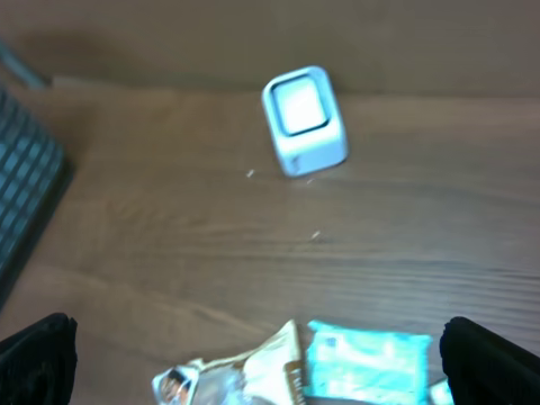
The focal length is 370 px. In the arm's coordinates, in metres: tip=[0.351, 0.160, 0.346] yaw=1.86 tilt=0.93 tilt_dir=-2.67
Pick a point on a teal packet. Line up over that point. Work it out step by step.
Teal packet: pixel (365, 363)
Where the gripper would land: (343, 378)
Error right in the picture: about 0.023 m
Error up in the picture: about 0.014 m
Picture right, in the arm's axes = (cos(yaw), sin(yaw)) = (cos(1.86), sin(1.86)) = (-0.285, 0.958)
Picture up, in the arm's axes = (-sin(yaw), cos(yaw)) = (-0.958, -0.285)
Move = error right * picture right + error up * picture up = 0.023 * (-0.285, 0.958) + 0.014 * (-0.958, -0.285) = (-0.020, 0.018) m
Goal = tip + move = (0.351, 0.160) + (-0.020, 0.018) = (0.331, 0.178) m
Distance to move = sqrt((-0.020)^2 + 0.018^2) = 0.027 m
Lined up to begin with (within 0.02 m)? 0.027 >= 0.02, so no
